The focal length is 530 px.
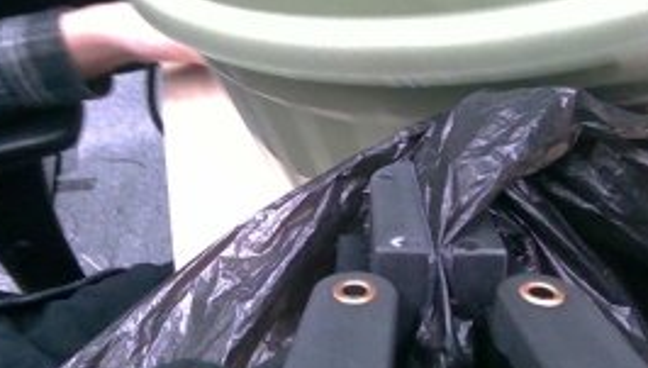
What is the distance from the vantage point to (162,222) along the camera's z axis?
1297 mm

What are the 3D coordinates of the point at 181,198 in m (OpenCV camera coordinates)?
(-0.095, 0.010, 0.364)

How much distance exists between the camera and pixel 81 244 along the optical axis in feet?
4.290

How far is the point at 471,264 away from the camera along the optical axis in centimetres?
7.9

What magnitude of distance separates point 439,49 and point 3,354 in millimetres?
396

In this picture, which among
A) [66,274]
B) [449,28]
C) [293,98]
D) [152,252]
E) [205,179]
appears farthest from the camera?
[152,252]

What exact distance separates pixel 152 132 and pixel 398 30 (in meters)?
1.496

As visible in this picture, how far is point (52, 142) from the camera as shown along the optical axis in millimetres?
455

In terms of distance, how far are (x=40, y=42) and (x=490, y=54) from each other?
0.396 metres

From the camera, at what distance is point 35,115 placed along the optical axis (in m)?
0.462

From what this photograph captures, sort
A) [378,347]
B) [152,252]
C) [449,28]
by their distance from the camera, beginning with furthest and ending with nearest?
[152,252]
[449,28]
[378,347]

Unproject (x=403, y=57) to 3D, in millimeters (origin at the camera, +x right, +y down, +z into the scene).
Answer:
(18, -28, 115)

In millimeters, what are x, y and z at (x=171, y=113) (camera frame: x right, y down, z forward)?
(-120, -56, 427)

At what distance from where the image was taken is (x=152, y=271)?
45.4 centimetres

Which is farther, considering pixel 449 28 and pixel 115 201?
pixel 115 201

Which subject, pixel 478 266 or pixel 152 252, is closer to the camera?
pixel 478 266

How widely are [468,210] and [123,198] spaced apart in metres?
1.400

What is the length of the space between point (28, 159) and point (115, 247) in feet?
2.868

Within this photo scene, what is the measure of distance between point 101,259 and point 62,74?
94.1 centimetres

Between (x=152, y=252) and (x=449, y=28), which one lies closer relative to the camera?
(x=449, y=28)

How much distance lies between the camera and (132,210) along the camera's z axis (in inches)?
52.83

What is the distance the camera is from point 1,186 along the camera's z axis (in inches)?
19.59

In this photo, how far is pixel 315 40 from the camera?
117mm
